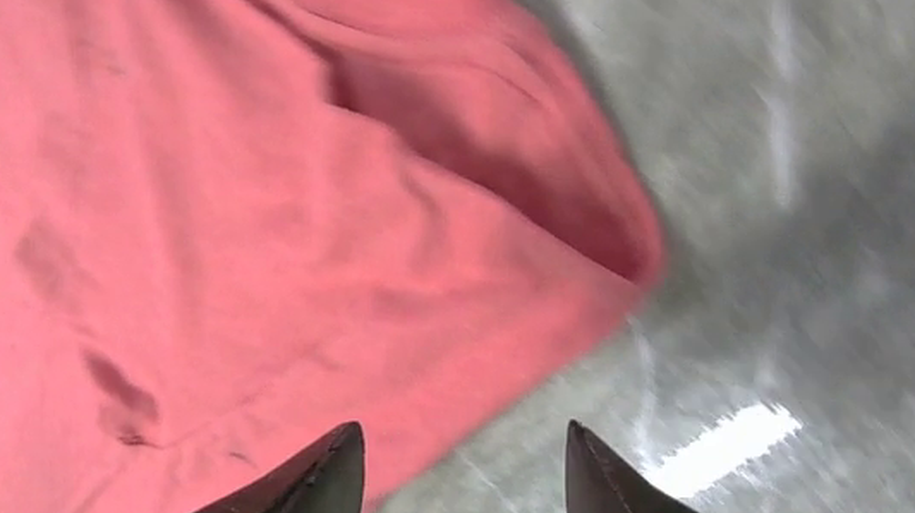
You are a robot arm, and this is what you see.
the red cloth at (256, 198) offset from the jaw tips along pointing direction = 102 millimetres
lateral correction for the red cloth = Left by 72 millimetres
